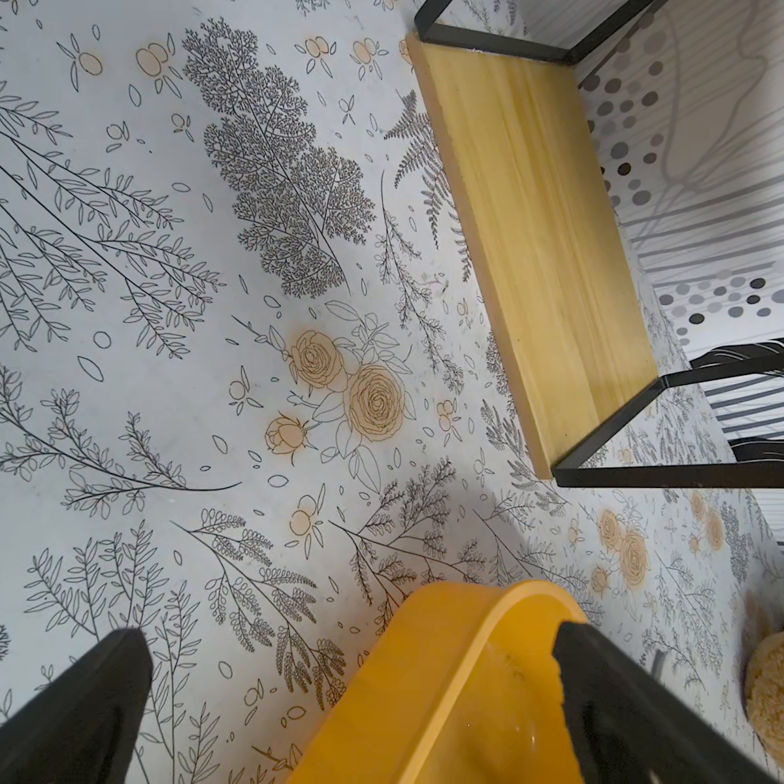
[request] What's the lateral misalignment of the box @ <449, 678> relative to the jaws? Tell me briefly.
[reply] It comes to 4 cm to the right.
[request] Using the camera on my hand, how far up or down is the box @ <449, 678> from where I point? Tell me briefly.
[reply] Move 7 cm down.
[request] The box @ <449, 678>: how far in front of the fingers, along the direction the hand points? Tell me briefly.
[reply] 4 cm from the fingertips.
